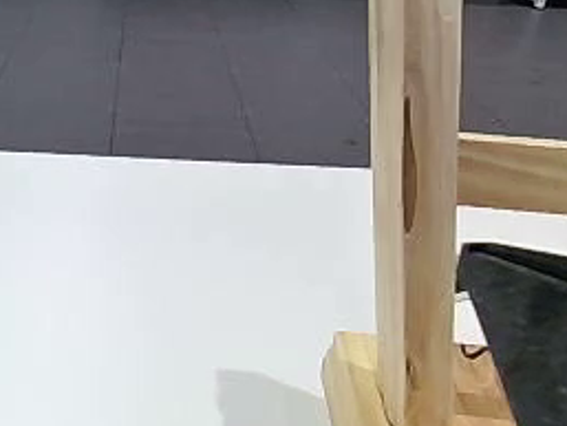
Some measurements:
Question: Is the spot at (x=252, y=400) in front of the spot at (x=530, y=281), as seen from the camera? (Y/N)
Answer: N

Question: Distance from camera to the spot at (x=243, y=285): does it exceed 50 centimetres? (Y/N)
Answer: N

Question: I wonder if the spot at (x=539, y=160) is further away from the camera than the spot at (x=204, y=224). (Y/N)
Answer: N

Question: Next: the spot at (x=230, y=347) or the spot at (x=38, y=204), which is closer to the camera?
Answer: the spot at (x=230, y=347)

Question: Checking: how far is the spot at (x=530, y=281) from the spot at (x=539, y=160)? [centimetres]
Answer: 17.0 centimetres

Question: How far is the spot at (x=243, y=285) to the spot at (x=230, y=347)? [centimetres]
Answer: 5.9 centimetres

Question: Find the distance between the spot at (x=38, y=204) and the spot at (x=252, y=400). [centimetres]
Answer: 22.4 centimetres

